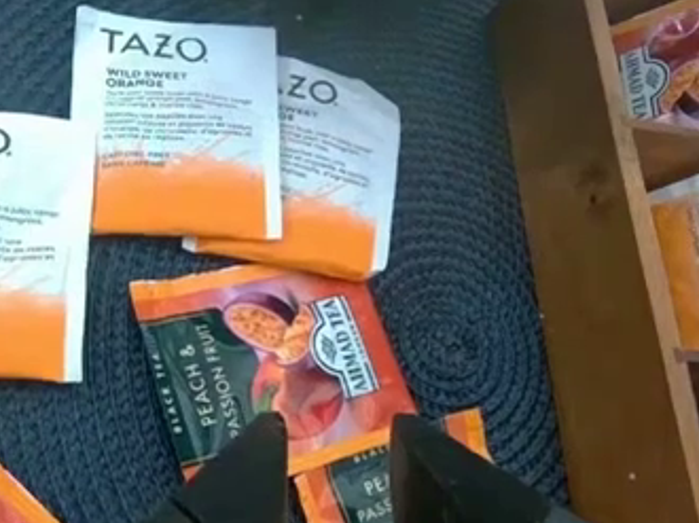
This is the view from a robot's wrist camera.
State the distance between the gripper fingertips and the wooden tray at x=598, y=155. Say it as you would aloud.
seventeen centimetres

